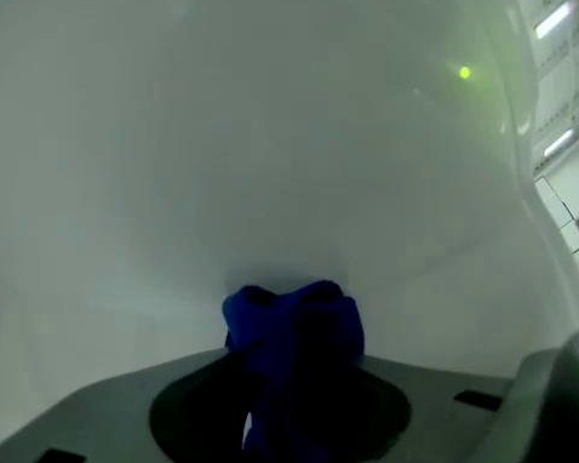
Calculate the distance from pixel 190,359 to pixel 373,372. [cm]
7.8 centimeters
At what distance from the camera does pixel 372,366 appear? [cm]
5.9 centimeters
how far is it pixel 170,369 to pixel 399,377
[cm]
8.6 centimeters
If I'm looking through this camera, how far away is pixel 202,379? [cm]
4.9 centimeters
Estimate the distance between the camera and pixel 412,371. [cm]
5.0 centimeters
How far is pixel 399,377 from where the picture was taken? [cm]
4.8 centimeters
From this vantage point, how far off is pixel 170,369? [cm]
5.0 centimeters
Would you say pixel 190,359 lies more than 4 centimeters from where the camera is?
Yes
